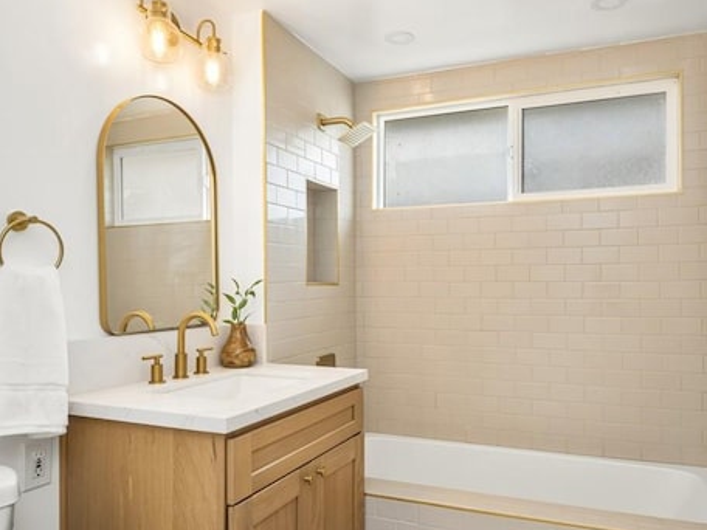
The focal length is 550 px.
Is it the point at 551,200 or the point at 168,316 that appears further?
the point at 551,200

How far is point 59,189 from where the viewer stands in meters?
1.71

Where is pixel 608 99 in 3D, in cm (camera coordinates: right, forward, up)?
(129, 276, 83)

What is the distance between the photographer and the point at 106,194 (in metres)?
1.85

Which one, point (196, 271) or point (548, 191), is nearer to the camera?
point (196, 271)

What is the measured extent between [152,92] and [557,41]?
73.5 inches

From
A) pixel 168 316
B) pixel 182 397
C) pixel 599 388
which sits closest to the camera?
pixel 182 397

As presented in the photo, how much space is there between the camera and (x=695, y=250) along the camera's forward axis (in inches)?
98.6

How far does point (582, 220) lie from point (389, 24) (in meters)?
1.32

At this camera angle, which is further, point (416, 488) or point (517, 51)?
point (517, 51)

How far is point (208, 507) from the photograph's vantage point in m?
1.39

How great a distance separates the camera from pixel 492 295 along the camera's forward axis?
2887 millimetres

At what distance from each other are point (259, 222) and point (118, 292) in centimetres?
72

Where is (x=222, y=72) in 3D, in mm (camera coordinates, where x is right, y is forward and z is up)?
(-524, 2296, 776)

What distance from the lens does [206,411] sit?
4.70 feet

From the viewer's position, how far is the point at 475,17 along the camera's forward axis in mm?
2435

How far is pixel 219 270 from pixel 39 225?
810mm

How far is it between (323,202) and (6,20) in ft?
5.50

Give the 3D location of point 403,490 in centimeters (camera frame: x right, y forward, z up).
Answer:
(20, 210, -88)

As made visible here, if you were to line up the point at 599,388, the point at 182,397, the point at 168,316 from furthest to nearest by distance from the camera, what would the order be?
the point at 599,388 > the point at 168,316 > the point at 182,397

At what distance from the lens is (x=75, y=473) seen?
1.59 meters

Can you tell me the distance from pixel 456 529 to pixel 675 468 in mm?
1232

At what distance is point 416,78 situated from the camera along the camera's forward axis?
10.2 feet
